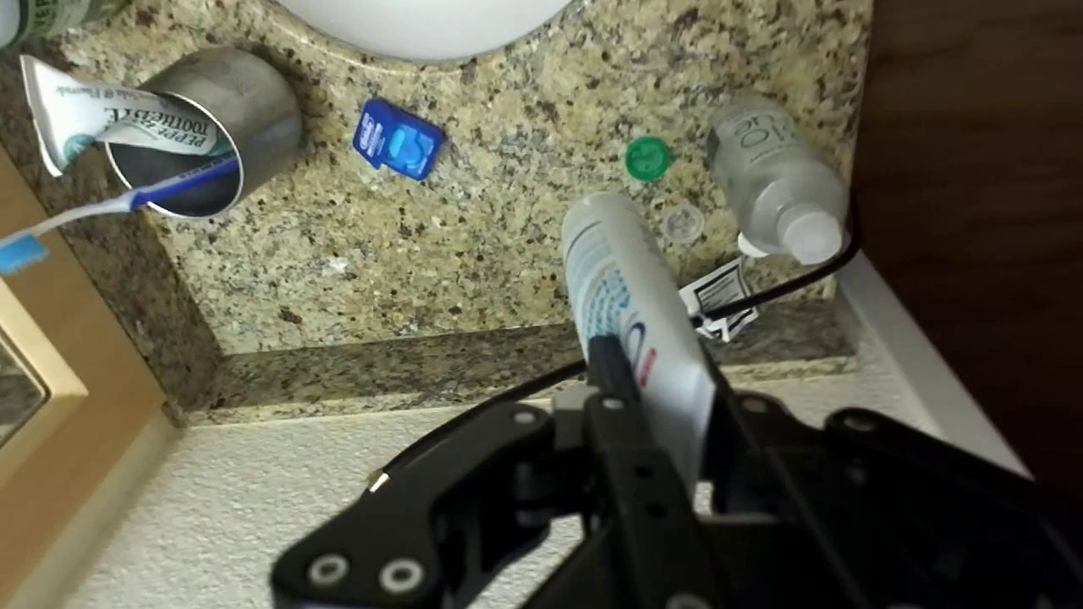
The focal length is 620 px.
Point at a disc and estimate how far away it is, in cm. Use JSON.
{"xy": [647, 159], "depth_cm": 45.0}
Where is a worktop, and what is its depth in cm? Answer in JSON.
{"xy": [474, 253], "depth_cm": 51.6}
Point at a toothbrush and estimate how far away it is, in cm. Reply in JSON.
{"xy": [151, 193], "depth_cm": 37.6}
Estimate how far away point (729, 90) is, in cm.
42.1
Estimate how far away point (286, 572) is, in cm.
8.1
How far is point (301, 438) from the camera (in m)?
0.53
